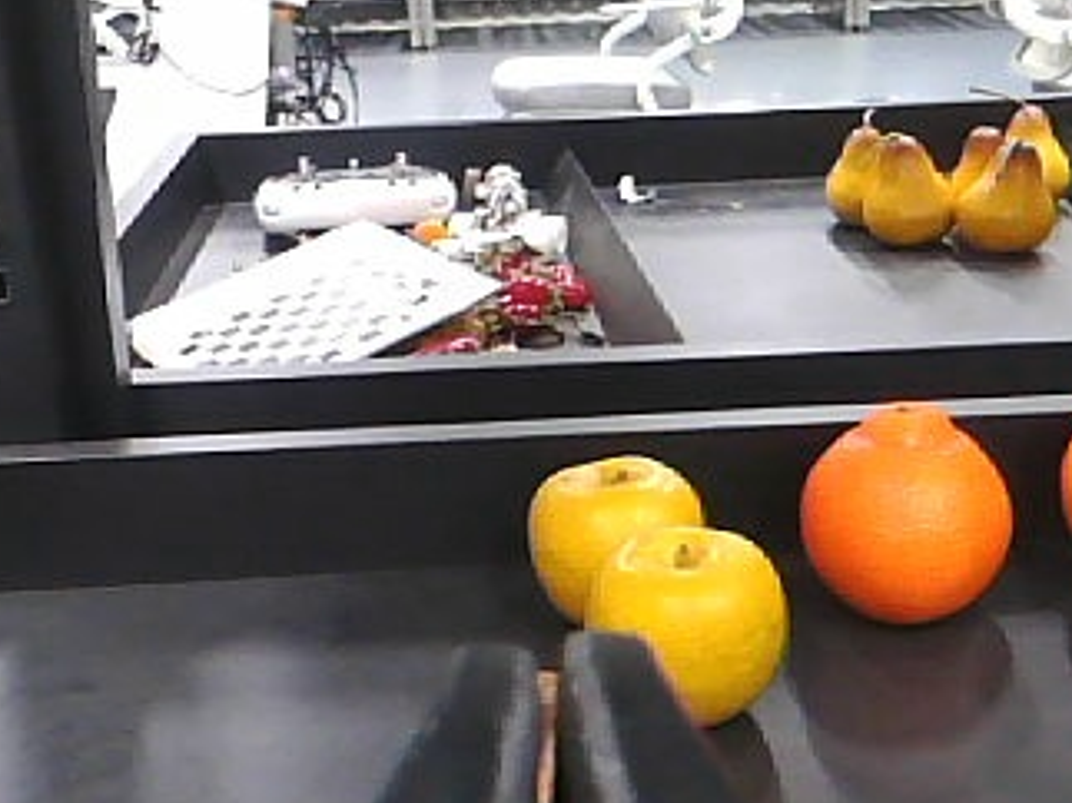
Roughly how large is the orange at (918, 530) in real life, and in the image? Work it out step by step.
Actual size ≈ 9.0 cm
Edges: (833, 444), (980, 592)
Apparent size = √((980 − 833)² + (592 − 444)²) = 209 px
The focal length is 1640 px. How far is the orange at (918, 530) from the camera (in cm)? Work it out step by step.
Depth = focal length × actual size / apparent size = 1640 × 9.0 / 209 = 70.6 cm
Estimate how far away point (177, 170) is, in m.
1.403
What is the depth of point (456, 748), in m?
0.100
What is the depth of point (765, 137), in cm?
154.0
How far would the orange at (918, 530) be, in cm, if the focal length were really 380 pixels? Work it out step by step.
Depth = focal length × actual size / apparent size = 380 × 9.0 / 209 = 16.4 cm
